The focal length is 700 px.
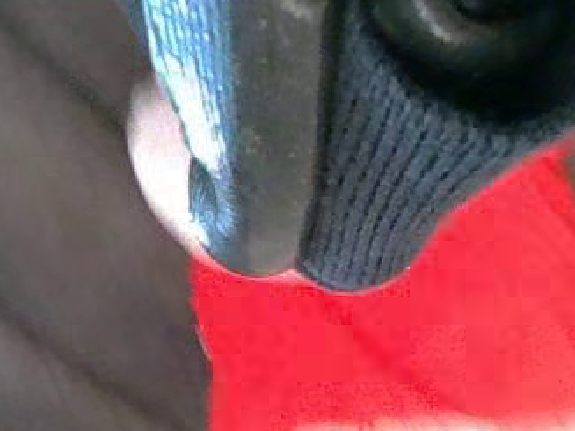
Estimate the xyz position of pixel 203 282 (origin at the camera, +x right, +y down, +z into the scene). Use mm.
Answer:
(-117, 92, 954)

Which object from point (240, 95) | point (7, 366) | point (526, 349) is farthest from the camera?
point (7, 366)

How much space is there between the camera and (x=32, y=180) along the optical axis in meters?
0.901

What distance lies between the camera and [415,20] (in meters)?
0.075

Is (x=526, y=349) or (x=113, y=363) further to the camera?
(x=113, y=363)

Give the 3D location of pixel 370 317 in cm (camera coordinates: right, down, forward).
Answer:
(9.4, 11.8, 79.6)

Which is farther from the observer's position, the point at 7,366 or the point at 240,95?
the point at 7,366

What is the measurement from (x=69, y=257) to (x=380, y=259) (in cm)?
88.7

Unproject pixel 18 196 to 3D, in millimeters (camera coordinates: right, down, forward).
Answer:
(-343, -23, 899)

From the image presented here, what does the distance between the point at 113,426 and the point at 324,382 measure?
1.058 ft

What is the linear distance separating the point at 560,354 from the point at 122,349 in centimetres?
58.0

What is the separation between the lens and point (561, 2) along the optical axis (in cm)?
7.9

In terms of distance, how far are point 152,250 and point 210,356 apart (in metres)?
0.167

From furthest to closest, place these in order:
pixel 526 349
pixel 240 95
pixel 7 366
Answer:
pixel 7 366
pixel 526 349
pixel 240 95

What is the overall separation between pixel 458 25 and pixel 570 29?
0.013 metres

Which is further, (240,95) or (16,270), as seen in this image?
(16,270)

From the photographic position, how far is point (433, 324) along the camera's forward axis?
743 millimetres

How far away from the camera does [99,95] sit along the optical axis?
3.033 feet

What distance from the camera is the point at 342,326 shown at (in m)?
0.826

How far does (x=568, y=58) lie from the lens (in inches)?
3.10

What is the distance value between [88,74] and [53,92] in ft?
0.165

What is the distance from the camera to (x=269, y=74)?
0.079m

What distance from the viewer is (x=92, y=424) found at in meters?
0.945
